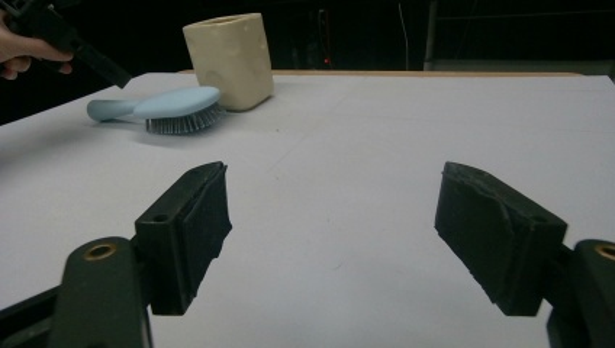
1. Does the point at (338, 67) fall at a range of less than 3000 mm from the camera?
yes
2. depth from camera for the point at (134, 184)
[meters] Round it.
0.29 m
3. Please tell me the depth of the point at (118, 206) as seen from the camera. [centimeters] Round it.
26 cm
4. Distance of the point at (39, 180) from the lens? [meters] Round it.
0.32 m
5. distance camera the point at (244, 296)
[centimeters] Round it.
17 cm
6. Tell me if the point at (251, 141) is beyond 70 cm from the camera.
no
